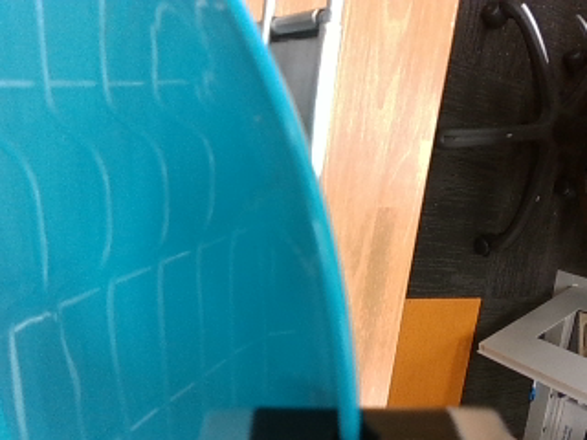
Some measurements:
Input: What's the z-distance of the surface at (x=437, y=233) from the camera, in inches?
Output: Close to 56.4 inches.
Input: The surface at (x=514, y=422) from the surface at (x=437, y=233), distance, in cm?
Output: I'd say 76.8 centimeters.
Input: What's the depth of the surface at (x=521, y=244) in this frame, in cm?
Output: 162.6 centimeters or so.
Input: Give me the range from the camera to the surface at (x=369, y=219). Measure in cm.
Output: 34.5 centimeters.
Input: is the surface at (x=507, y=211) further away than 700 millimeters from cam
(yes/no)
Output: yes
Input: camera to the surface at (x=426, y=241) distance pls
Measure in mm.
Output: That's 1417 millimeters.
